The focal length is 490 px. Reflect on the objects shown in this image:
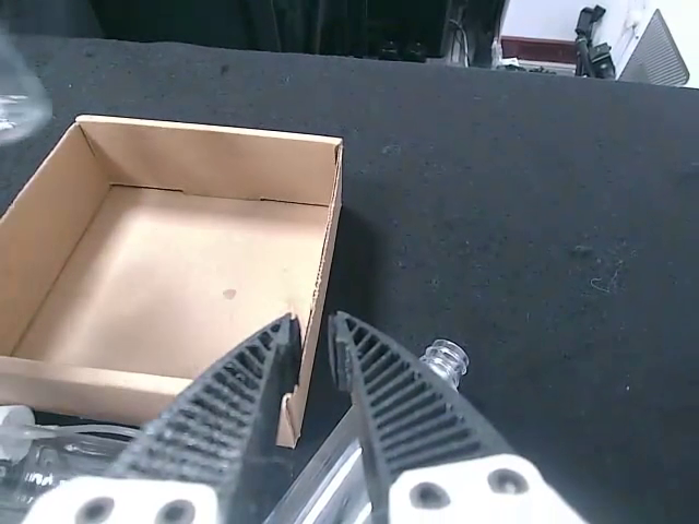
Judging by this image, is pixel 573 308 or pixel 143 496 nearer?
pixel 143 496

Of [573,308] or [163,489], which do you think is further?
[573,308]

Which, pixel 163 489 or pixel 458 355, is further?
pixel 458 355

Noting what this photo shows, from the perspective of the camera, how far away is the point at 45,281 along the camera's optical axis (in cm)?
28.3

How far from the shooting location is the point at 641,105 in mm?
348

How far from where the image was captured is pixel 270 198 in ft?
1.06

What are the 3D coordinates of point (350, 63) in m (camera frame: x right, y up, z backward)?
(0.007, 0.153, -0.389)

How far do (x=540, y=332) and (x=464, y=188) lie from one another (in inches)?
4.02

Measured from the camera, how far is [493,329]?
0.25 m

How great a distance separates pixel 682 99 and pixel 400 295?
10.25 inches

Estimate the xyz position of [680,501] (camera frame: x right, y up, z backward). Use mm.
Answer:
(139, -99, -202)

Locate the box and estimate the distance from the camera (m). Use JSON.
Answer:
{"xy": [176, 274], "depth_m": 0.291}

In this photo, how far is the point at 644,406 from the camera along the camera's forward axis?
225 mm

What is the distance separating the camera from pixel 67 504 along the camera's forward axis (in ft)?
0.24

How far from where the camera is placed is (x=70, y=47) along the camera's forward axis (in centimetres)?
42.4

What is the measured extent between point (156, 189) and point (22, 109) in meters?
0.14

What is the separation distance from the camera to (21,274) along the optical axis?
0.27 metres

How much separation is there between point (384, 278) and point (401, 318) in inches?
1.01
